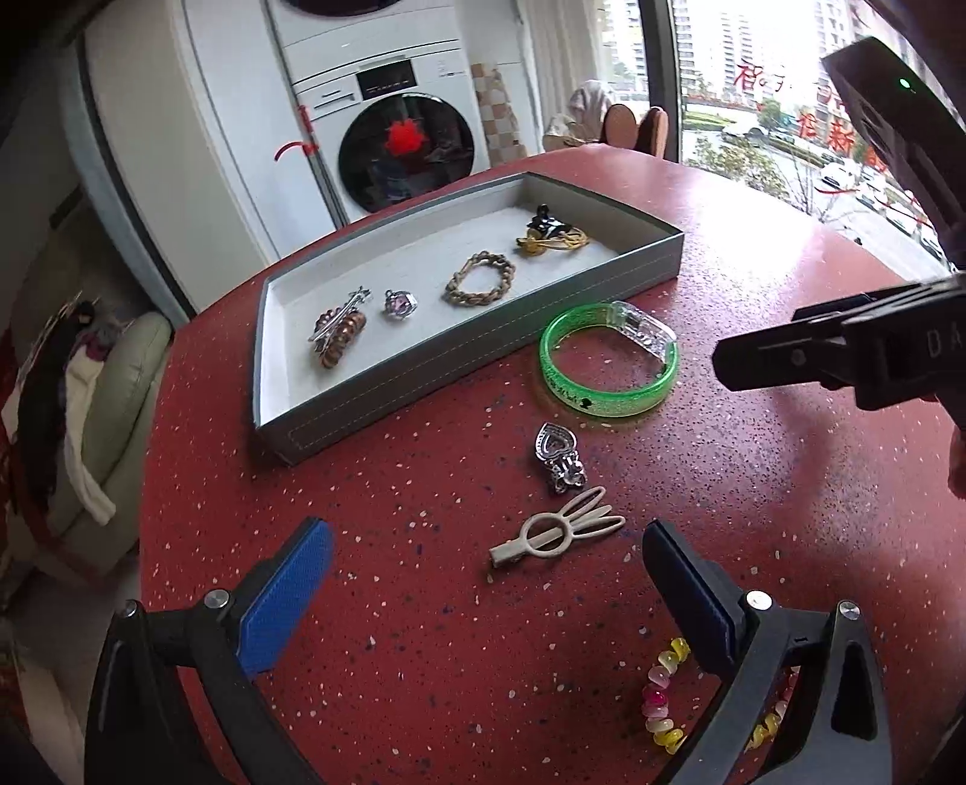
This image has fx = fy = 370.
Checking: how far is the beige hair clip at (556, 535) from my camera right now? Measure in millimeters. About 139 millimeters from the camera.
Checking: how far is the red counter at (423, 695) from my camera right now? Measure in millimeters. About 110 millimeters from the camera.
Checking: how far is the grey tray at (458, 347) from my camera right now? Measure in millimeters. About 188 millimeters from the camera.
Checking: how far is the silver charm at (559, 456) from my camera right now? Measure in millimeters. About 158 millimeters from the camera.
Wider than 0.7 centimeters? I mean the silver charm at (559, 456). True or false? true
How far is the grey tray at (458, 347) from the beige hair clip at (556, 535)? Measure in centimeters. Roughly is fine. 10 centimeters
